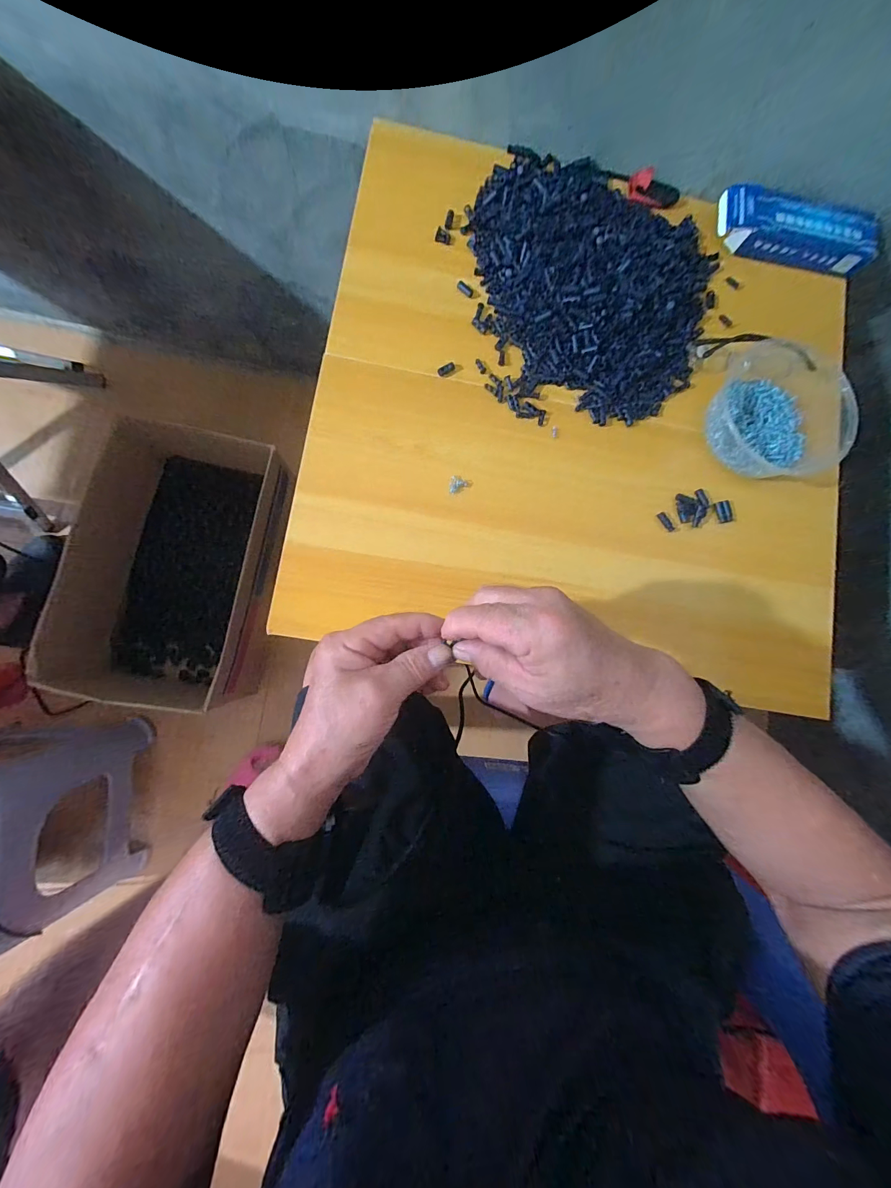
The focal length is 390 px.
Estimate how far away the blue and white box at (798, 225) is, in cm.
45.3
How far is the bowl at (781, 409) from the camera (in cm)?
42.8
